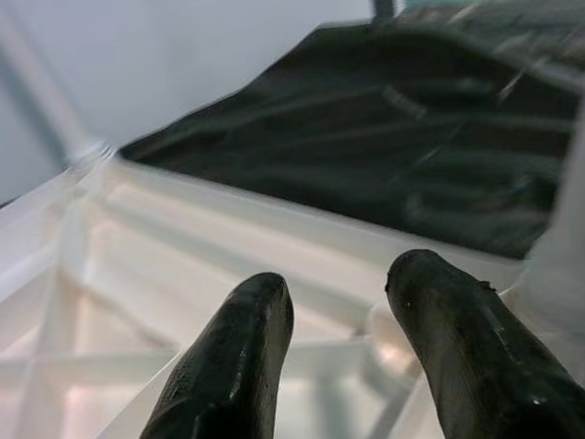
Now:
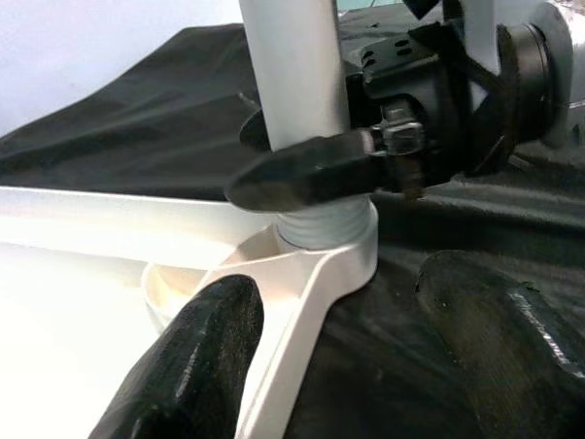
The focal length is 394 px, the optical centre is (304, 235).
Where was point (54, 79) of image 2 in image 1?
[207, 73]
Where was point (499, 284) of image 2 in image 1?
on the gripper
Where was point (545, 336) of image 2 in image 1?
on the gripper
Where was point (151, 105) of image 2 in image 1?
[294, 98]
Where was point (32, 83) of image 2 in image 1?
[190, 76]
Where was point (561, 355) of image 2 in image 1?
on the gripper
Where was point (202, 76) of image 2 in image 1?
[342, 72]
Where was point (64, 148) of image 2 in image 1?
[222, 133]
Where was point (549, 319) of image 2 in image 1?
on the gripper
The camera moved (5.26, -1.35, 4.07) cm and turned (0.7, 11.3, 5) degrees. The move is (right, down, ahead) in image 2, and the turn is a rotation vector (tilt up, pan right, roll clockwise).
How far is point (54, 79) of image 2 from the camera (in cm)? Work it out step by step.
Match in image 1: (207, 73)
Lens distortion: small
Corrected for the turn = (207, 73) rotated by (-0.7, -11.3, -5) degrees = (105, 80)
Disparity in x = 105 - 54 = 51 px
Pixels from centre = 105 - 304 = -199 px
Depth = (focal length * move right - pixels from centre * move ahead) / disparity = (394 * 5.26 - (-199) * 4.07) / 51 = (2072.44 - (-809.93)) / 51 = 2882.37 / 51 = 56.5 cm
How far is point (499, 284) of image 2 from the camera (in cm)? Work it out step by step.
Match in image 1: it moves with the camera, so can't triangulate
Depth by eye: about 7.5 cm
